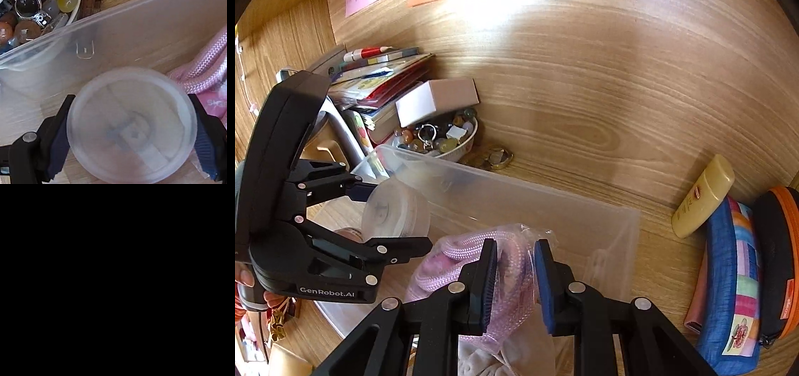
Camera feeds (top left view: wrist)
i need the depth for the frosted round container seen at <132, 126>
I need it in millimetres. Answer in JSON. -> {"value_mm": 89}
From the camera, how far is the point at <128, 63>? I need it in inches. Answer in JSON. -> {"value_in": 6.9}
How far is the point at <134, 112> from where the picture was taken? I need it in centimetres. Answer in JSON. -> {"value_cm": 8.9}
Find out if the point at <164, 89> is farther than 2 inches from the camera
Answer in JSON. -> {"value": true}
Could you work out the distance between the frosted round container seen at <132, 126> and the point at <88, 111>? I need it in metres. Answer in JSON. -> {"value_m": 0.021}
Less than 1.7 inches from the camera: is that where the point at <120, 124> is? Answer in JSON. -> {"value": false}
